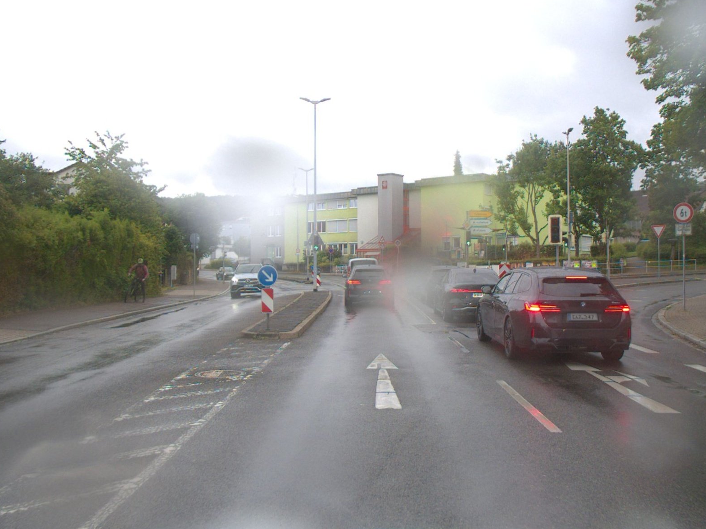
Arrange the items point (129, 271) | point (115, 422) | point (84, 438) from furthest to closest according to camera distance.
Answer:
1. point (129, 271)
2. point (115, 422)
3. point (84, 438)

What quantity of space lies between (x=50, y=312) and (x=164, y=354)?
11855 mm

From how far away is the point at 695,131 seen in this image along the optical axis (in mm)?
21832

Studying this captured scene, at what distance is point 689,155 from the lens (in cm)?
2283

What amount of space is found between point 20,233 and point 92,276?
7.09 m

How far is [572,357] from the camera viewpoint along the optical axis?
1120 centimetres

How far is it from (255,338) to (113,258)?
1732 centimetres

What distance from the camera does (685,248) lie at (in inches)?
2660

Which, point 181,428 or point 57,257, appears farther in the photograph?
point 57,257

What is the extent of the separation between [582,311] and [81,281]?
68.0 ft

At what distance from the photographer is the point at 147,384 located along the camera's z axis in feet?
30.8

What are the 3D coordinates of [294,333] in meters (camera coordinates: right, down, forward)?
(-1.22, 1.36, 15.25)

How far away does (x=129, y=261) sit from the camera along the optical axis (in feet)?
108

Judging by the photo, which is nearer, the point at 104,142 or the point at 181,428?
the point at 181,428

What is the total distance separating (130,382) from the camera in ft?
31.3

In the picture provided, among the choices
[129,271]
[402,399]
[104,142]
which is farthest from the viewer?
[104,142]

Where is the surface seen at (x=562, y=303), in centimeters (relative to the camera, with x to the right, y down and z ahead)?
(324, 58, 1114)

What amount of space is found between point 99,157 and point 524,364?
50.9 meters

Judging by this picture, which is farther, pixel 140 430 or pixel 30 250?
pixel 30 250

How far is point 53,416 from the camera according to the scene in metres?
7.57

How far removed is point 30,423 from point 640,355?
27.8 feet

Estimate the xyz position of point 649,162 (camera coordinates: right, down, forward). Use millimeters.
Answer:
(28186, -9277, 68188)

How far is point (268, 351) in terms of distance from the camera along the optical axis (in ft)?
41.3
